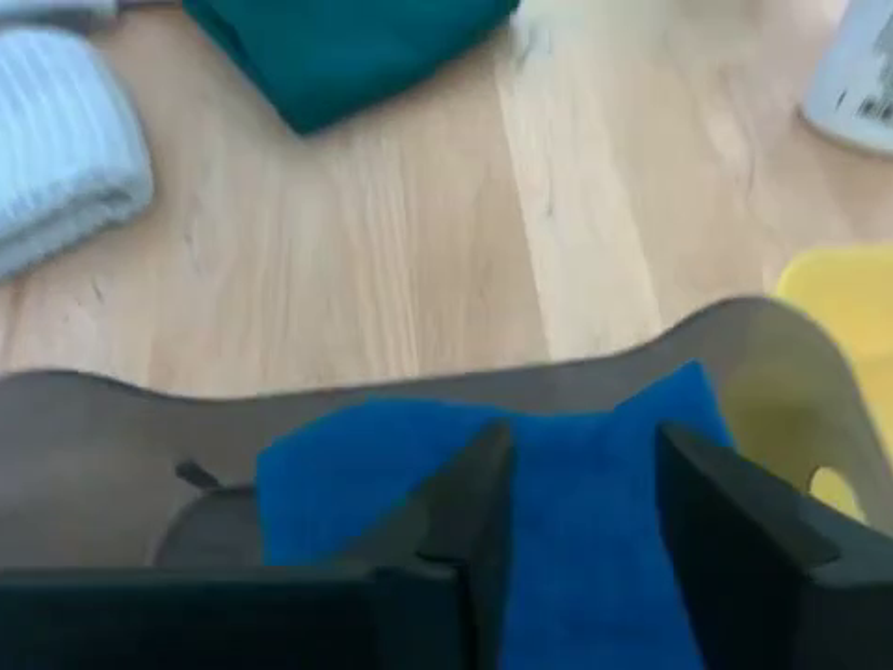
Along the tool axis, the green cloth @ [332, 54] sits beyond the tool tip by 19 centimeters.
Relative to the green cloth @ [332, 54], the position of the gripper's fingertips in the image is lower.
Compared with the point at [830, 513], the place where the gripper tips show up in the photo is higher.
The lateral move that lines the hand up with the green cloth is 9 centimeters left.
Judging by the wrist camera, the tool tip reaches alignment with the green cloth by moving up.
